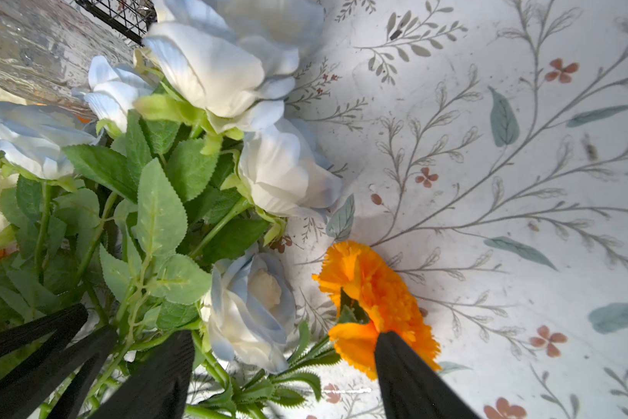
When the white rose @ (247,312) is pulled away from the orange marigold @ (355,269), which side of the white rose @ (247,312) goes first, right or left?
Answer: left
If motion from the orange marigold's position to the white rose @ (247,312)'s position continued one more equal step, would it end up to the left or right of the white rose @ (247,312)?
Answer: left
